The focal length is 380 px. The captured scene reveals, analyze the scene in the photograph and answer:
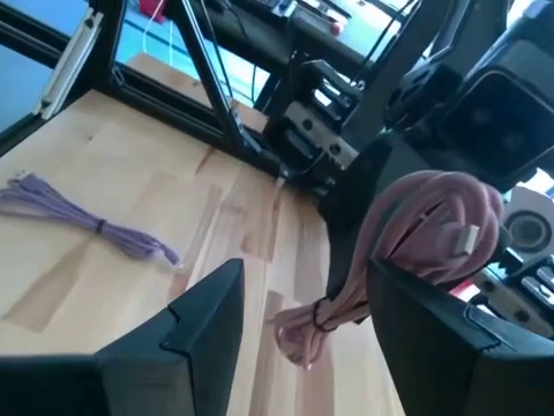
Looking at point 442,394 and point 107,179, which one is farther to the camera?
point 107,179

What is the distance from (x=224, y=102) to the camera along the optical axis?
55.5 centimetres

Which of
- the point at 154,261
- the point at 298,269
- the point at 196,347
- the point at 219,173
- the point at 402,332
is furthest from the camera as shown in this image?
the point at 219,173

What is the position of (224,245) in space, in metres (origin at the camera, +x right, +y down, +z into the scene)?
(-0.063, 0.045, 0.453)

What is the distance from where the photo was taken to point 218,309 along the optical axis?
7.3 centimetres

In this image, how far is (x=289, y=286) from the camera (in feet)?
1.495

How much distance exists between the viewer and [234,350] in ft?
0.296

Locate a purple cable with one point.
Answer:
(85, 214)

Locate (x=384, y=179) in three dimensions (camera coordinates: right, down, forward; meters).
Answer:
(0.048, -0.013, 0.168)

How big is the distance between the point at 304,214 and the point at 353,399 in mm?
269

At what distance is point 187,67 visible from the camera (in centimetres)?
71.3

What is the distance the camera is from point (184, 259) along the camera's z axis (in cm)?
41.1

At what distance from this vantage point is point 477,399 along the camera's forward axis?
0.059 meters

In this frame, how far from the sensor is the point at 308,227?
0.557m

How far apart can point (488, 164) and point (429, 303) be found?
0.426ft

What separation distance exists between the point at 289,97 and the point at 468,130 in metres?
0.093

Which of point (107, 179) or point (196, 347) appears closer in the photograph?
point (196, 347)

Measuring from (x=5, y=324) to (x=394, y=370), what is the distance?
314 millimetres
